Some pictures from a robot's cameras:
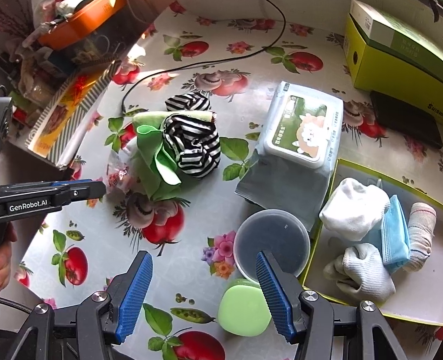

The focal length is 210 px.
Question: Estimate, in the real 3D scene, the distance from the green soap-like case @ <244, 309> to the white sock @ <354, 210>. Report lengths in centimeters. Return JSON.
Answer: {"answer_cm": 13.7}

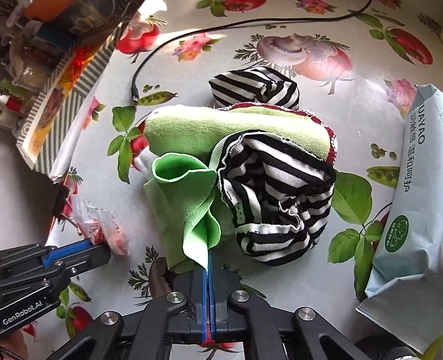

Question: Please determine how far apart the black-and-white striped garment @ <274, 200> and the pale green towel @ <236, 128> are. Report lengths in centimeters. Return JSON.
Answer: {"answer_cm": 4.2}

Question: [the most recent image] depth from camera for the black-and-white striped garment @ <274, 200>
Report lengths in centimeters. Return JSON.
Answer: {"answer_cm": 10.6}

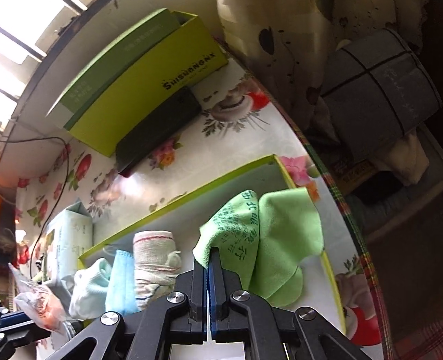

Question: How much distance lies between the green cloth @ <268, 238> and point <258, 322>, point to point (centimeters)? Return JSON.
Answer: {"answer_cm": 7.3}

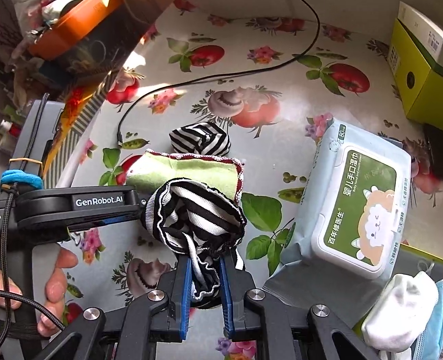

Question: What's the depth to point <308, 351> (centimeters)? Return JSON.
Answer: {"answer_cm": 5.3}

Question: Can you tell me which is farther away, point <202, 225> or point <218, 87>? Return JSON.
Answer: {"answer": "point <218, 87>"}

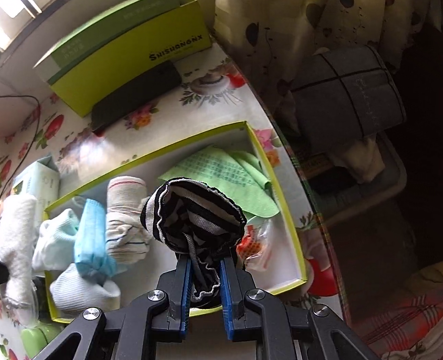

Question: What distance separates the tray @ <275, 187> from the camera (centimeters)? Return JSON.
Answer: {"answer_cm": 17.1}

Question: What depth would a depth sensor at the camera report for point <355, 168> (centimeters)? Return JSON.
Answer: {"answer_cm": 44.1}

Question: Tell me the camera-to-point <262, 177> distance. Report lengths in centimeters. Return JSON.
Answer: {"answer_cm": 18.4}

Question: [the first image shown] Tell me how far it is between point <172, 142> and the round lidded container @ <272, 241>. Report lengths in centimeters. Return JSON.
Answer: {"answer_cm": 16.3}

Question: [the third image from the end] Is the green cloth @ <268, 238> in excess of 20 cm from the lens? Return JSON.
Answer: {"answer": false}

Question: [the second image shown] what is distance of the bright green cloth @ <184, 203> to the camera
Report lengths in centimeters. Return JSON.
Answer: {"answer_cm": 10.4}

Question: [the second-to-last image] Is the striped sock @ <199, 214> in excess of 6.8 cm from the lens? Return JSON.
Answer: {"answer": true}

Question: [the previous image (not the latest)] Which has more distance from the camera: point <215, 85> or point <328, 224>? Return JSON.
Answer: {"answer": "point <215, 85>"}

